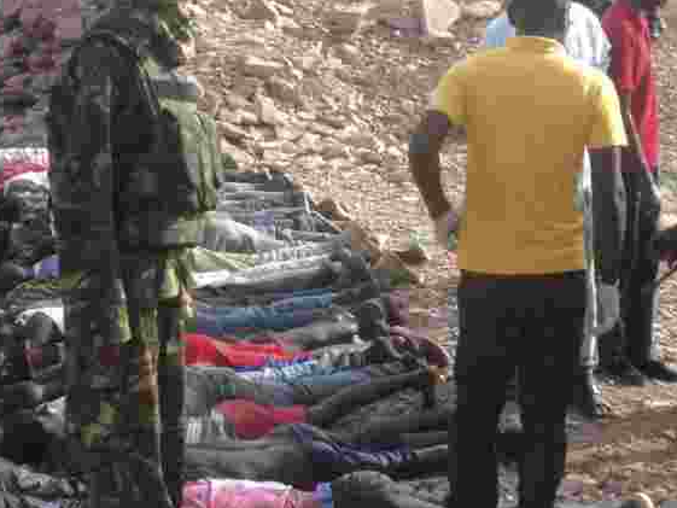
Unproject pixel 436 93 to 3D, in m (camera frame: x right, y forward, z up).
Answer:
(0.26, 8.39, 0.42)

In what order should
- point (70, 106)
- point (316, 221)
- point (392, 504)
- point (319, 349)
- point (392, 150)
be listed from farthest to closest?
point (392, 150)
point (316, 221)
point (319, 349)
point (392, 504)
point (70, 106)

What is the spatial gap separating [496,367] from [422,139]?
26.8 inches

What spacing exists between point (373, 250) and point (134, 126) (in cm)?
773

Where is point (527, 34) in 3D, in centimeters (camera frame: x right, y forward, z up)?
(51, 854, 59)

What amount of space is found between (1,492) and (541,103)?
8.11 feet

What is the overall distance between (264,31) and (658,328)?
337 inches

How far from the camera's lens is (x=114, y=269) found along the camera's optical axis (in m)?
7.40

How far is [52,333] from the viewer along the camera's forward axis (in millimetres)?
12447

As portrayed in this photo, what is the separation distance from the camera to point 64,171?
24.2ft

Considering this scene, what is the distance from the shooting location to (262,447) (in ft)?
34.8

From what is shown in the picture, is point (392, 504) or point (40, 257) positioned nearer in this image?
point (392, 504)

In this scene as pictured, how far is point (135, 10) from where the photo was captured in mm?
7859

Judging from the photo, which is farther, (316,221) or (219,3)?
(219,3)

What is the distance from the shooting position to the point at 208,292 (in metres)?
13.5

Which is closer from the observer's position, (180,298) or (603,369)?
(180,298)

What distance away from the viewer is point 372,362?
12145 millimetres

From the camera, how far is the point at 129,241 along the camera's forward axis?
7.88 metres

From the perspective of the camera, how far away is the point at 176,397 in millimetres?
8281

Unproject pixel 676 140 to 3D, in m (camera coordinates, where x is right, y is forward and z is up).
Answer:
(2.31, 21.83, 0.78)

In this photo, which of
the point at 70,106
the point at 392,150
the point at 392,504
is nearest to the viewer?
the point at 70,106

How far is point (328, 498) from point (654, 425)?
257cm

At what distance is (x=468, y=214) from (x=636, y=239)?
413cm
